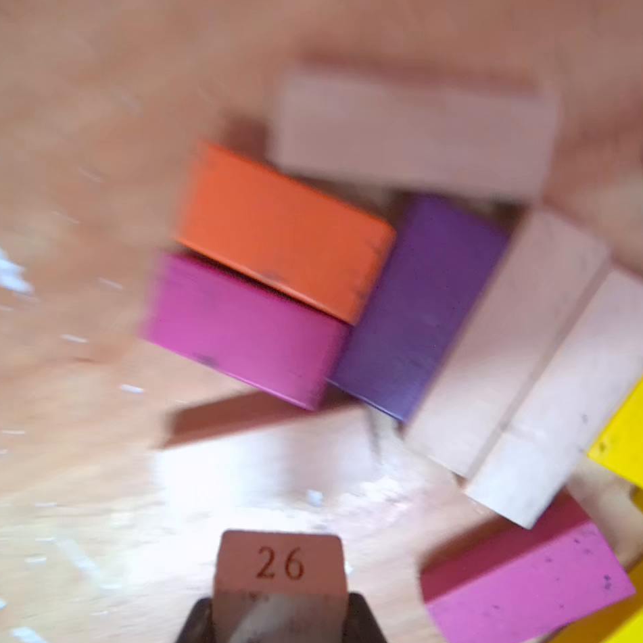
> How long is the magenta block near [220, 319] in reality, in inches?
2.4 inches
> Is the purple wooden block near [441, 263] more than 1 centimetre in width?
yes
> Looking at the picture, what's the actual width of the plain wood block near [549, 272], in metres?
0.026 metres
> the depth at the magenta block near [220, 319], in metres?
0.146 metres
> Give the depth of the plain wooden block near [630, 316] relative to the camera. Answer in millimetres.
129 millimetres
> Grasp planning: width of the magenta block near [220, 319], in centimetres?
2.9 centimetres
